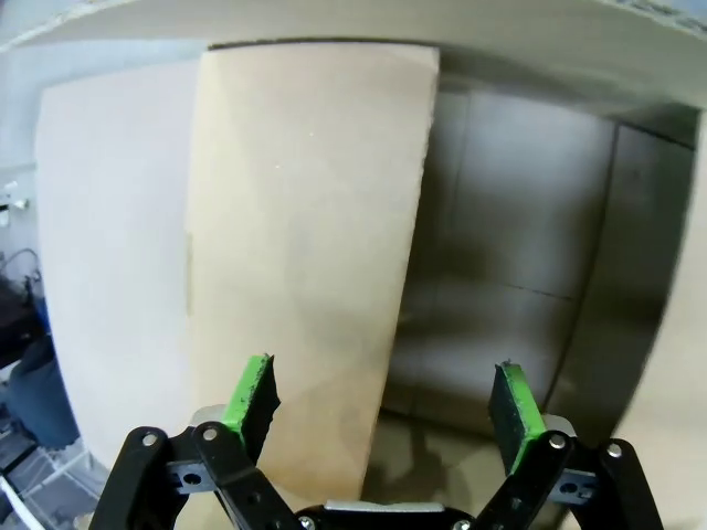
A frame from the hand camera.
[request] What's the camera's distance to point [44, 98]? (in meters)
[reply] 0.372
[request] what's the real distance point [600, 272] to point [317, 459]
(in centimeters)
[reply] 21.2
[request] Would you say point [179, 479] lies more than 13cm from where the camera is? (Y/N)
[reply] N
